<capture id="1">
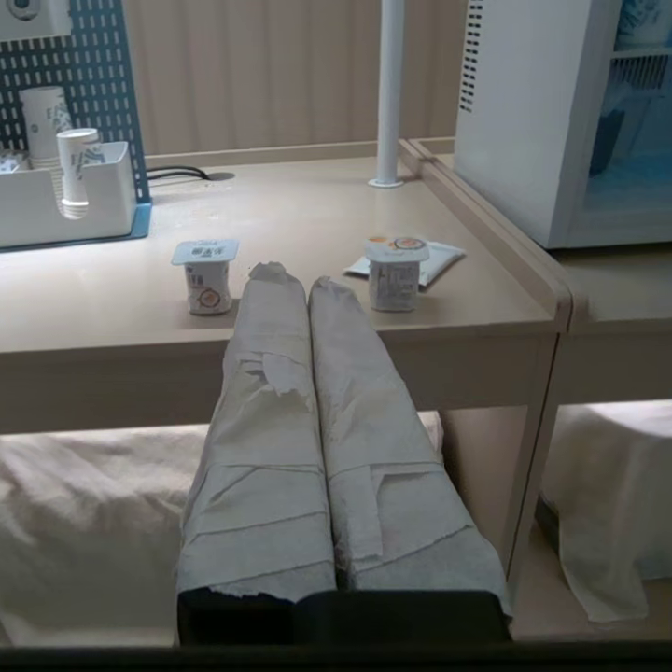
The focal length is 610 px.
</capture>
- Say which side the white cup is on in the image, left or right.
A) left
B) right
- A)
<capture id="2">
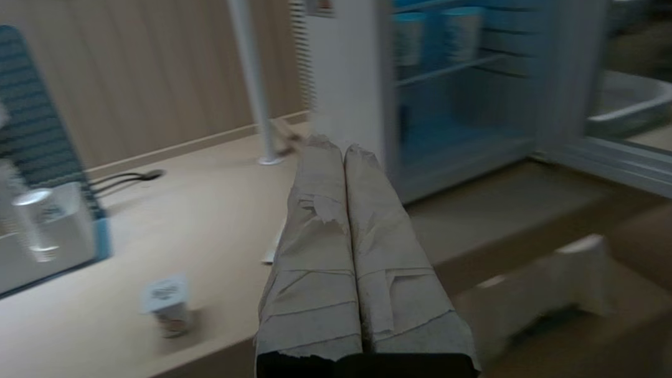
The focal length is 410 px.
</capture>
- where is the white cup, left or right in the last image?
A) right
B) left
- A)
